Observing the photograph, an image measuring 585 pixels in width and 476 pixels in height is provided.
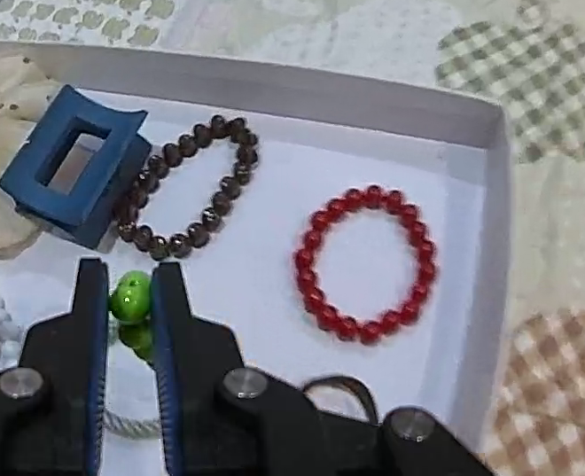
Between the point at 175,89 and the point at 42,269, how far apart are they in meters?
0.115

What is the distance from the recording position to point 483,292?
21.7 cm

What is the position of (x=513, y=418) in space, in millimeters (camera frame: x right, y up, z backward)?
(95, -75, -203)

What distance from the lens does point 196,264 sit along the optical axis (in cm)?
23.6

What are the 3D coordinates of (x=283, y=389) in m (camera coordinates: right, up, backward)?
(0.000, -0.024, -0.086)

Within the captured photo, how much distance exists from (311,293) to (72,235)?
0.361 ft

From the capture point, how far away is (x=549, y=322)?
0.218 meters

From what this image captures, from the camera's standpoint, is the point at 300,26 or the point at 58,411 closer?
the point at 58,411

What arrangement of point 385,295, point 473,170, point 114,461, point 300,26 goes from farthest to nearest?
point 300,26, point 473,170, point 385,295, point 114,461

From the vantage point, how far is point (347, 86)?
244 mm

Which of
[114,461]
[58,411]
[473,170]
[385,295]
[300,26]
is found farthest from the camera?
[300,26]

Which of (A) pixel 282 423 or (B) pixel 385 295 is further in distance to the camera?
(B) pixel 385 295

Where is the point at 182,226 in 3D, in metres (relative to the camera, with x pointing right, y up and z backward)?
(-0.050, 0.005, -0.245)

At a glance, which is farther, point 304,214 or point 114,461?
point 304,214

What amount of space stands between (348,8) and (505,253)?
0.179m

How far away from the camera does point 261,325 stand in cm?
22.4

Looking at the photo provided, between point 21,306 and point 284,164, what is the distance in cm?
14.1

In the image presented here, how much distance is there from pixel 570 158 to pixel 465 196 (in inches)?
2.58

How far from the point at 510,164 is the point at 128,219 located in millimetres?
170

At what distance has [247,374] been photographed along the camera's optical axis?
0.286ft

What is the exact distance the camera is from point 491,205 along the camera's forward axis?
0.232 m

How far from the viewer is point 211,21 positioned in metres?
0.307

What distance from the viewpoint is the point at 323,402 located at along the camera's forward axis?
0.206m
